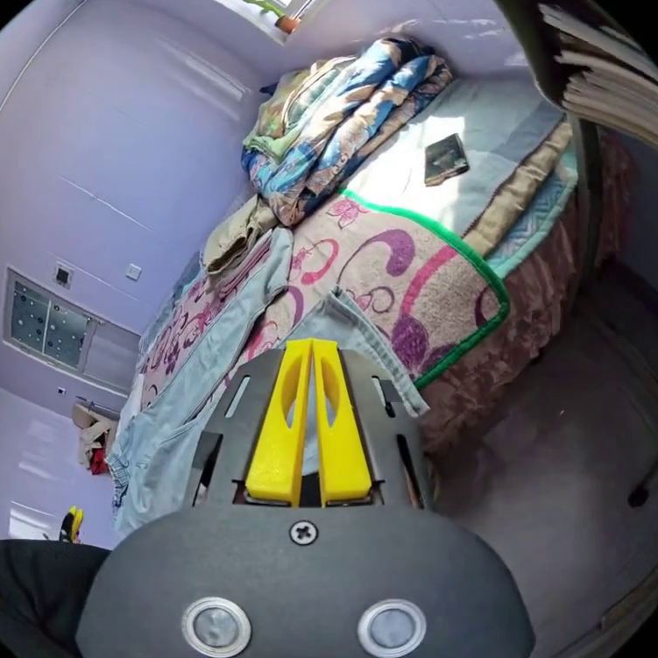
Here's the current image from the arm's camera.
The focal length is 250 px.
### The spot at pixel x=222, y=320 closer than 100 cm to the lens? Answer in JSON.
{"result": true}

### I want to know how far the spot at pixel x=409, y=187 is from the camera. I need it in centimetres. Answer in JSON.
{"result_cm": 41.6}

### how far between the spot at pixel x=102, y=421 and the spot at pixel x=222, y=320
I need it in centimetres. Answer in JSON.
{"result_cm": 268.6}

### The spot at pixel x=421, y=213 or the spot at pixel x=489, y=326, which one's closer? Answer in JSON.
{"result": "spot at pixel x=489, y=326"}

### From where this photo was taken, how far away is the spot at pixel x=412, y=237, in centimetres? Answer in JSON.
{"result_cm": 35.9}

